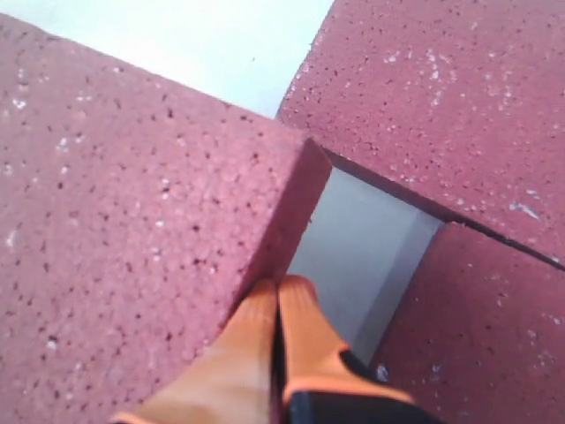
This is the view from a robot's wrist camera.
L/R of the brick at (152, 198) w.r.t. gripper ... Left
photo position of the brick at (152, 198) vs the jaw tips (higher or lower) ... Higher
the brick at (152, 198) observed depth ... 11.3 cm
